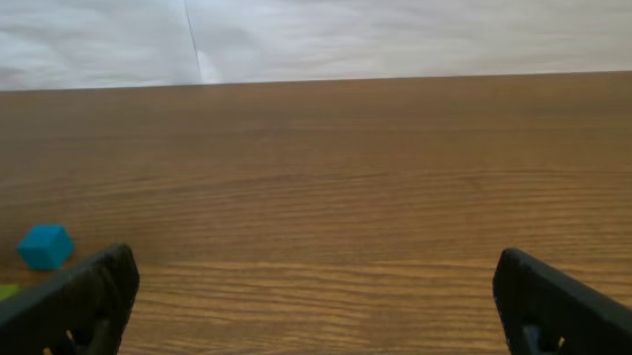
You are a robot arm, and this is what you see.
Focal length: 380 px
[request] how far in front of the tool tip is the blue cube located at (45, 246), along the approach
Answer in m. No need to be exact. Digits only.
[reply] 0.16
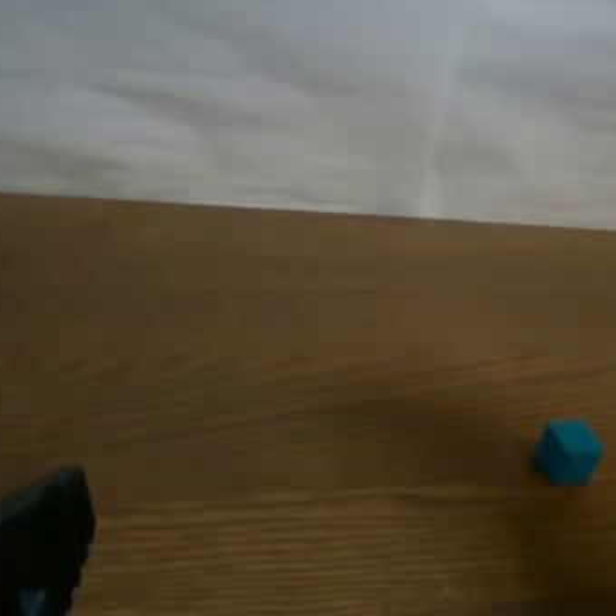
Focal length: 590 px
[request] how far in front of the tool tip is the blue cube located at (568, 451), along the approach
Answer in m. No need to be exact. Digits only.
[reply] 0.20
